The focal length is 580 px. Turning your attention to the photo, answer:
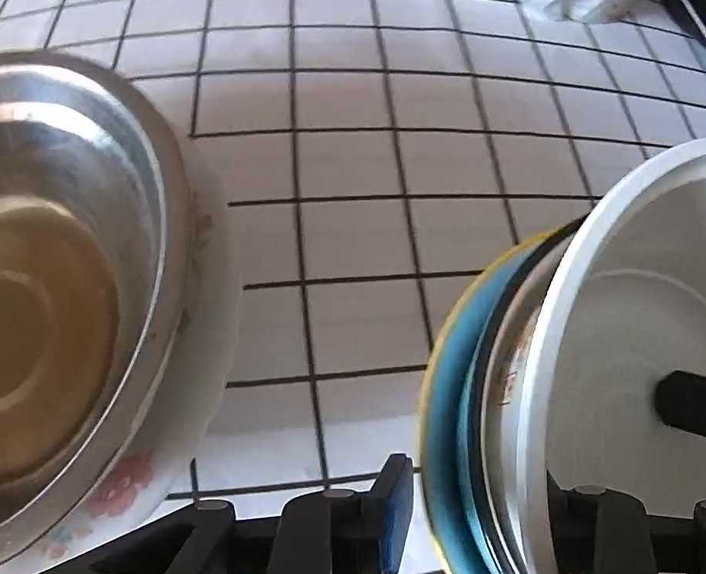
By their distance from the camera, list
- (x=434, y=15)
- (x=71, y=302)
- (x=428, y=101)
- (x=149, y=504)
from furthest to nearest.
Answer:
(x=434, y=15) → (x=428, y=101) → (x=71, y=302) → (x=149, y=504)

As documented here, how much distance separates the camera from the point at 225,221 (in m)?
0.189

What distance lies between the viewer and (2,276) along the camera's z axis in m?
0.190

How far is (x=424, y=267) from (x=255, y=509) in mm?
119

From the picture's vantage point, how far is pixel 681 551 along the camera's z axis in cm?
7.7

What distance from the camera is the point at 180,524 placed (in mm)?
86

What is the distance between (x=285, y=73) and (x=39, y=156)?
13.5cm

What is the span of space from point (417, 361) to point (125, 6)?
0.261m

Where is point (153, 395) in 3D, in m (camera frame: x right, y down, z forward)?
(-0.049, 0.025, 0.134)

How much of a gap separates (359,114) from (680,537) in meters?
0.237

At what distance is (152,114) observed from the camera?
0.554ft

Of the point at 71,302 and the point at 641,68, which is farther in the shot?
the point at 641,68

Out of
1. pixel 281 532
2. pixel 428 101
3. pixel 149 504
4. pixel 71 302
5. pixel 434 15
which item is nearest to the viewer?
pixel 281 532

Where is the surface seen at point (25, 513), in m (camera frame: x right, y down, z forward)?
(-0.080, 0.050, 0.113)

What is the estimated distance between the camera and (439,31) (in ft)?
1.010

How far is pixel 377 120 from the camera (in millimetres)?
273

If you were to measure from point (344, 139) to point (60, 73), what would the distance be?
13.5cm

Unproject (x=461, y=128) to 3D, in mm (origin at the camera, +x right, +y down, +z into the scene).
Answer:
(52, -79, 277)

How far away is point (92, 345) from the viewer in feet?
0.603

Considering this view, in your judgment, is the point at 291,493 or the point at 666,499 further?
the point at 291,493

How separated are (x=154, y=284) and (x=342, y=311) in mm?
97

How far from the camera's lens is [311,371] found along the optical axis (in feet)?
0.712

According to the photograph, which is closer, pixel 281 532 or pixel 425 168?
pixel 281 532
